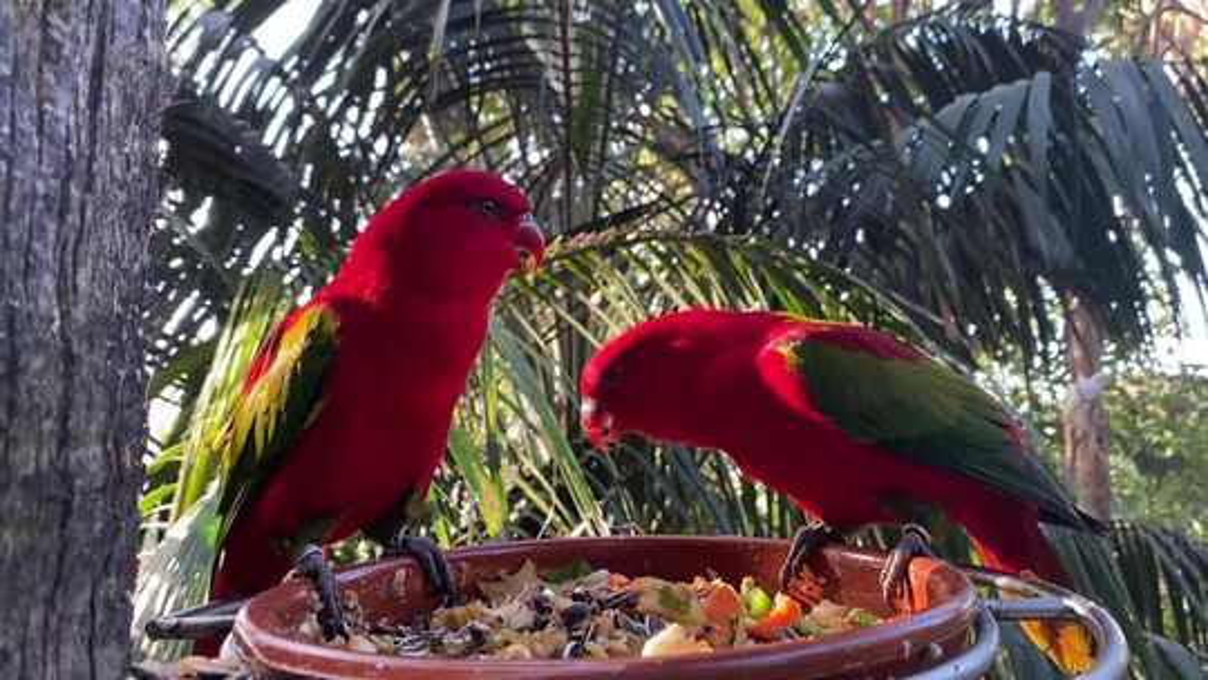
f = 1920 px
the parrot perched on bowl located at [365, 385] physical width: 72 millimeters
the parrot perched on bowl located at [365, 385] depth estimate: 672 millimeters
